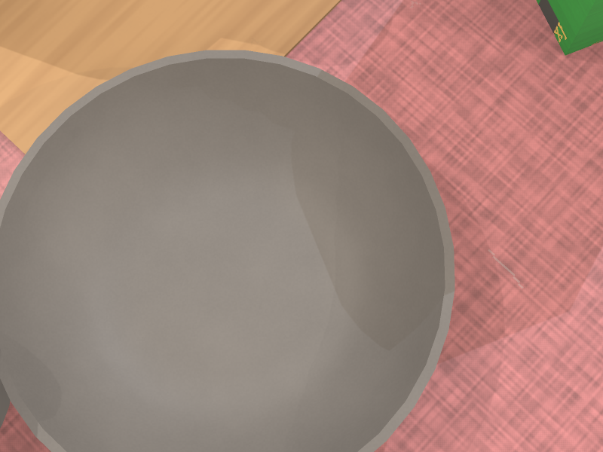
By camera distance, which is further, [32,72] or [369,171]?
[32,72]

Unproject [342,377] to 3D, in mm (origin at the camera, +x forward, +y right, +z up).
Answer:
(289, 13, -49)

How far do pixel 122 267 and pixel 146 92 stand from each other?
2.36 inches

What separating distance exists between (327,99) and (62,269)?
105mm

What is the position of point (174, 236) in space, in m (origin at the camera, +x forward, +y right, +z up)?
(0.309, -0.044, -0.004)

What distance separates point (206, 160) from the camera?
31.3 cm

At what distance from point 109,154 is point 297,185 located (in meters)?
0.065

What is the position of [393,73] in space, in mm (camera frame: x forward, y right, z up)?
(328, 34, 56)

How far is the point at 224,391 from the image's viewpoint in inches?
11.59

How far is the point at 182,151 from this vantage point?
1.022 ft

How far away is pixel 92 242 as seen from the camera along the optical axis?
30.5 centimetres

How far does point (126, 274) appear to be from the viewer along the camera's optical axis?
0.306m

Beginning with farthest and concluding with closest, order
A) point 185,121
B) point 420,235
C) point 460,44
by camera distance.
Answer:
point 460,44
point 185,121
point 420,235

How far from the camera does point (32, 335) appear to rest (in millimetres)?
284

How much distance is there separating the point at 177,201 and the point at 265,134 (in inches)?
1.52

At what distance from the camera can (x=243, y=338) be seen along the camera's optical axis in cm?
29.9

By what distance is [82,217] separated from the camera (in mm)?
303

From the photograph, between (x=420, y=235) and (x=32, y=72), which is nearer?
(x=420, y=235)

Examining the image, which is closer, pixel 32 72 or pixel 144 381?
pixel 144 381

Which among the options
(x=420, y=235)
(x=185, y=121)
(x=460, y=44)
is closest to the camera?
(x=420, y=235)

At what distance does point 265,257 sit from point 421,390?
2.92 inches

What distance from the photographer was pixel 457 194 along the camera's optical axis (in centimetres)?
31.5
